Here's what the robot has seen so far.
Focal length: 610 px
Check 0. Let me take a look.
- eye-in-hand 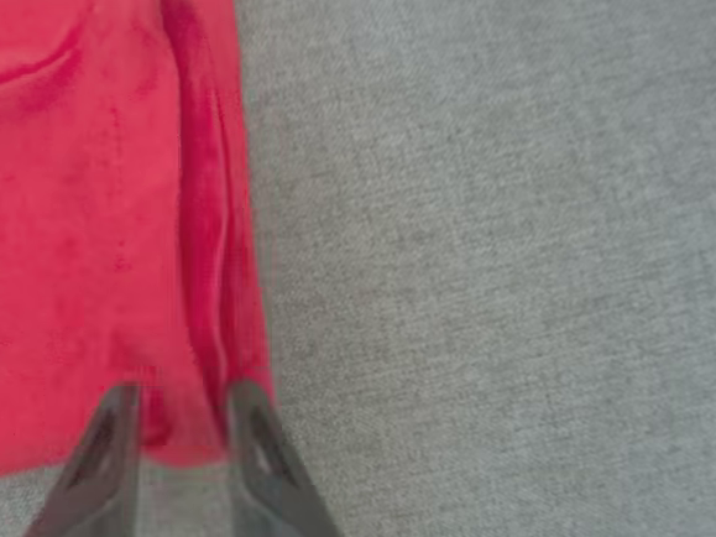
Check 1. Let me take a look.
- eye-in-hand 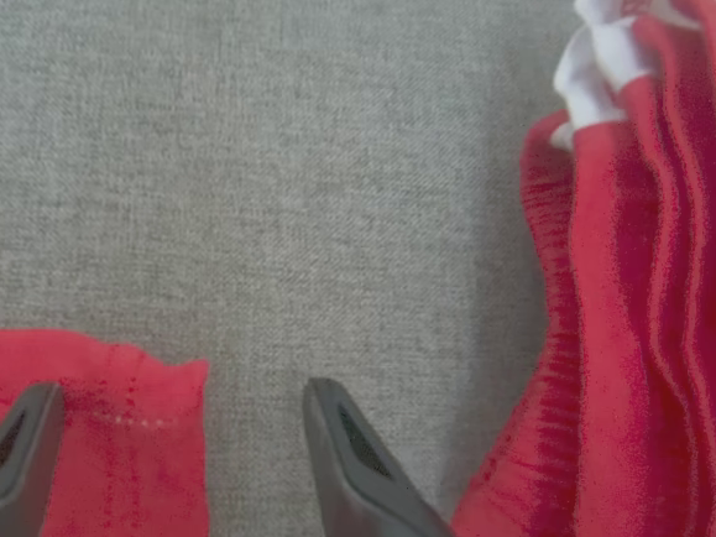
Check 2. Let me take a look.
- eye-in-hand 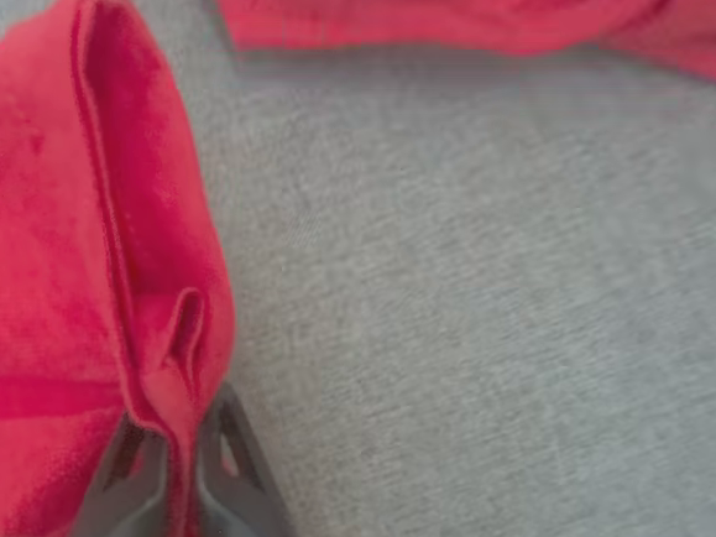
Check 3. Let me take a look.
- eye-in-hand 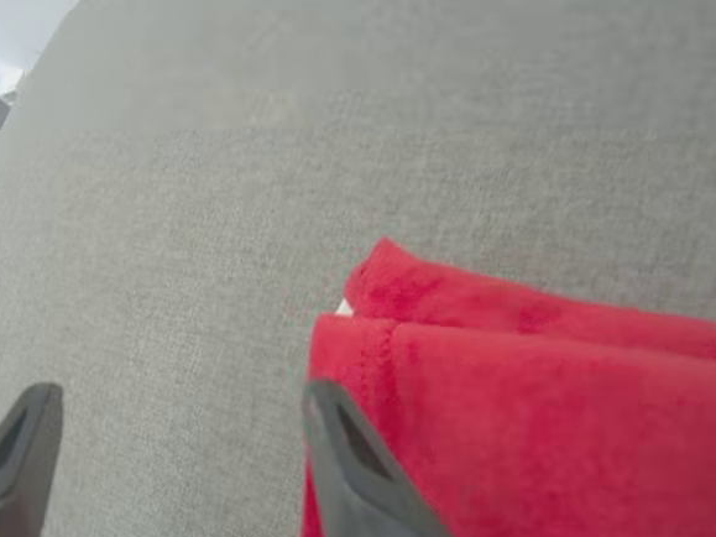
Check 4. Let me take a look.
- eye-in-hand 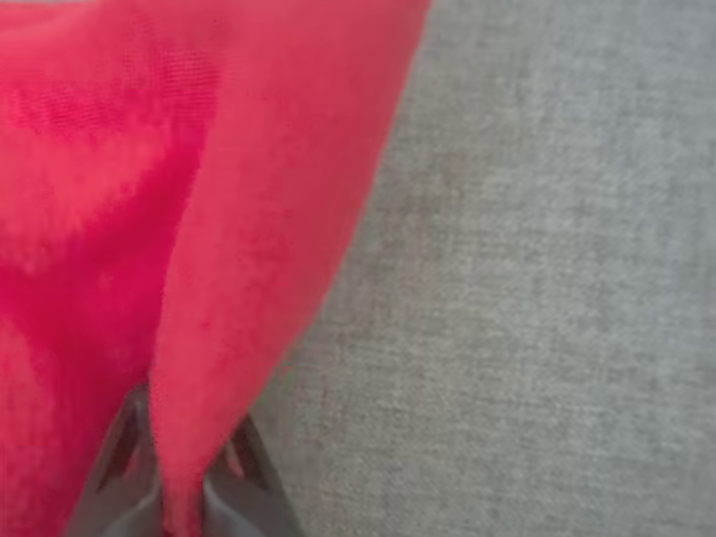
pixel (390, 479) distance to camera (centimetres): 9.5
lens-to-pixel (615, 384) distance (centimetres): 9.8
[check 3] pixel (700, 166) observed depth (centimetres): 18.0
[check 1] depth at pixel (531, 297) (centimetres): 14.4
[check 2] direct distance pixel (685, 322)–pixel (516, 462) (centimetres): 5.0
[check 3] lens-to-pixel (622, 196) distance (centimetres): 18.6
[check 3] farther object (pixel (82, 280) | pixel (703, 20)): pixel (82, 280)
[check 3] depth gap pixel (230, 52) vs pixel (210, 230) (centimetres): 8.3
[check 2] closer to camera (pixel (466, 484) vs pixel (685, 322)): pixel (466, 484)
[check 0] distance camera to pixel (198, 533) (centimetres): 11.6
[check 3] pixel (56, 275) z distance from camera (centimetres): 36.0
